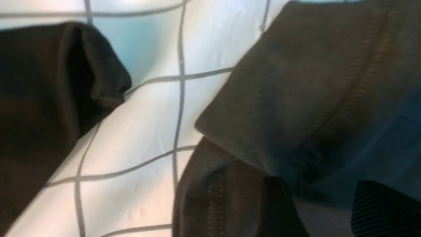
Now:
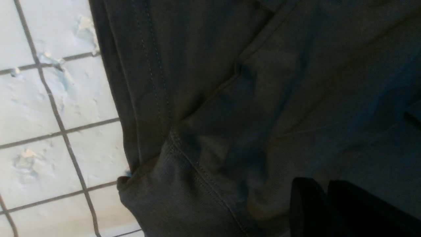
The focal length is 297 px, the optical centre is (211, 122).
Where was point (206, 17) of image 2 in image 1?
out of view
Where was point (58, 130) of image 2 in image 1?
out of view
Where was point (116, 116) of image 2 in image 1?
out of view
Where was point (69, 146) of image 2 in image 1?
out of view
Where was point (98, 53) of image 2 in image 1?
out of view
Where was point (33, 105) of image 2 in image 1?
out of view
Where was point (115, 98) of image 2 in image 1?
out of view
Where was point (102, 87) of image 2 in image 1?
out of view
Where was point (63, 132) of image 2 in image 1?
out of view
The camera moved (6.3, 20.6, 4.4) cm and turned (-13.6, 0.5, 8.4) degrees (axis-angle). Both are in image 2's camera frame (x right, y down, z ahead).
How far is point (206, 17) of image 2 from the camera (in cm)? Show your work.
Same point in image 1: out of view, so can't triangulate
Depth by eye ≈ 16.9 cm
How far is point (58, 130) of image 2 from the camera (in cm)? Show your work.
Same point in image 1: out of view, so can't triangulate
Depth by eye ≈ 17.3 cm
